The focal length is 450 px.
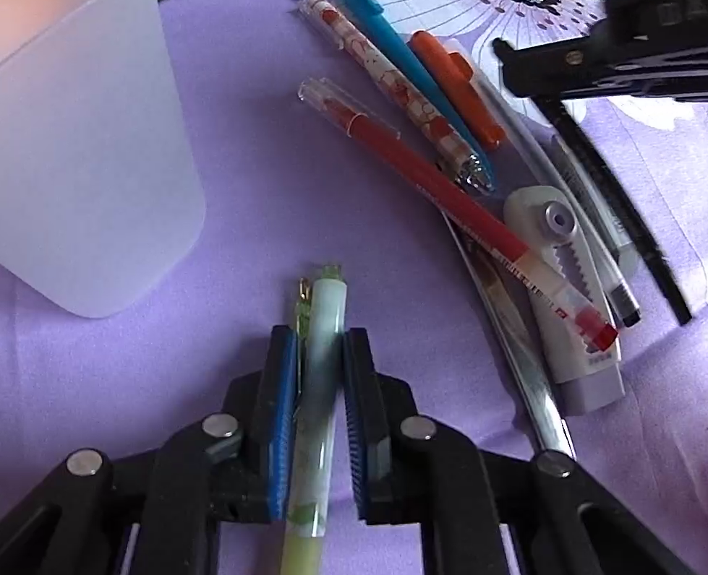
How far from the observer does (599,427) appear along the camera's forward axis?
0.130 m

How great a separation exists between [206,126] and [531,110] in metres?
0.143

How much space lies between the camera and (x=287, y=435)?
0.088m

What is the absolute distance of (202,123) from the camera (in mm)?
157

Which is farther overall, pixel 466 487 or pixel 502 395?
pixel 502 395

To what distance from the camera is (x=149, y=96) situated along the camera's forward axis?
8.0 cm

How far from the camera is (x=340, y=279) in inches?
5.32

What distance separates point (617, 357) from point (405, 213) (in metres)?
0.088

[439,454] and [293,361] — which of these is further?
[293,361]

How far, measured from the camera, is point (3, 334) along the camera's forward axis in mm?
117

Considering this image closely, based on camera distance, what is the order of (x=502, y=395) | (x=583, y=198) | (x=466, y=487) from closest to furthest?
(x=466, y=487) < (x=502, y=395) < (x=583, y=198)

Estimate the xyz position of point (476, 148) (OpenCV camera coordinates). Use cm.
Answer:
(4.7, -5.1, 15.7)

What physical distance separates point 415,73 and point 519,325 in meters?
0.110

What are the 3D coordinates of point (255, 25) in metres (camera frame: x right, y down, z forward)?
(-0.046, -0.123, 0.180)

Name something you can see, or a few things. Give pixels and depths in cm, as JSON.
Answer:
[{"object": "correction tape", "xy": [569, 292], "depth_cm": 12.4}, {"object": "pale green pen", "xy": [311, 451], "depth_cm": 11.2}]

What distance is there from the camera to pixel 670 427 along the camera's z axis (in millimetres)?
132

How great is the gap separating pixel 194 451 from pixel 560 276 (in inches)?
4.36

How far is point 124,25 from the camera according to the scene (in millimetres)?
61
